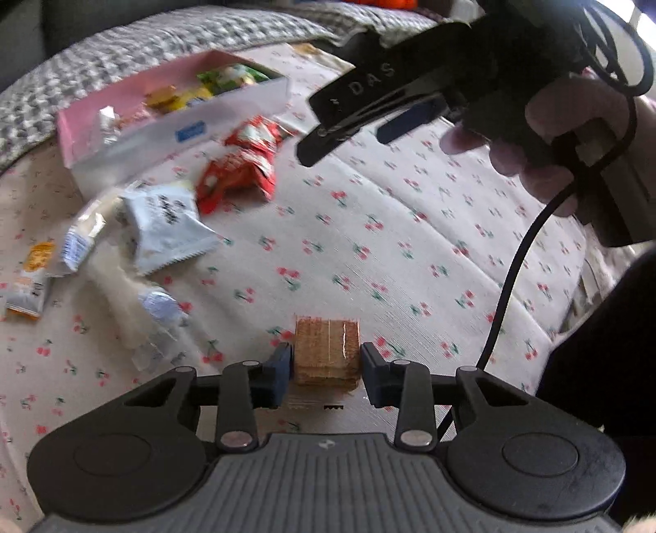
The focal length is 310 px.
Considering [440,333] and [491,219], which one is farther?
[491,219]

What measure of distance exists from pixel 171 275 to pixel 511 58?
237mm

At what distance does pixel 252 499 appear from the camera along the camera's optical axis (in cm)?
4.3

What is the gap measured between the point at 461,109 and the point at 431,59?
0.154 feet

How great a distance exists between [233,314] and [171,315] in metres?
0.039

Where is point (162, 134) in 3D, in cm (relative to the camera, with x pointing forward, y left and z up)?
(22.9, 14.9, 13.2)

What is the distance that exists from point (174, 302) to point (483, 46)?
219 millimetres

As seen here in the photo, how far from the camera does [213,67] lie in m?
0.354

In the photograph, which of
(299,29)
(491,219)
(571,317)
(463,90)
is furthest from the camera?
(299,29)

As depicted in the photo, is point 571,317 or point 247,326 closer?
point 247,326

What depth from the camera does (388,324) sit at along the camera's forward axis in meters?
0.191

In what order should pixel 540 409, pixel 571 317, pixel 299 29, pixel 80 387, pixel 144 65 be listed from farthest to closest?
pixel 299 29
pixel 144 65
pixel 571 317
pixel 80 387
pixel 540 409

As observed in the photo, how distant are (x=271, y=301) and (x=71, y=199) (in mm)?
246

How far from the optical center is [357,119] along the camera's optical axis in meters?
0.132

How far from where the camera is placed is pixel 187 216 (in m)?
0.192

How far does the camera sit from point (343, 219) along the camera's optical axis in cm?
23.3

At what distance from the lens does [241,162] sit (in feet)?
0.694

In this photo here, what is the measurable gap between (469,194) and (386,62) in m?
0.205

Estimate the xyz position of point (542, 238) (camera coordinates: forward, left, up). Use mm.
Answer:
(255, -224, 41)

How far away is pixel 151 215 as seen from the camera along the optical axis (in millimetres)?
186

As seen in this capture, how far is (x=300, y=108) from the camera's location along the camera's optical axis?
323 mm

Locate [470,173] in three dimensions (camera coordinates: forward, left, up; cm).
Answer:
(29.3, -15.8, 11.4)
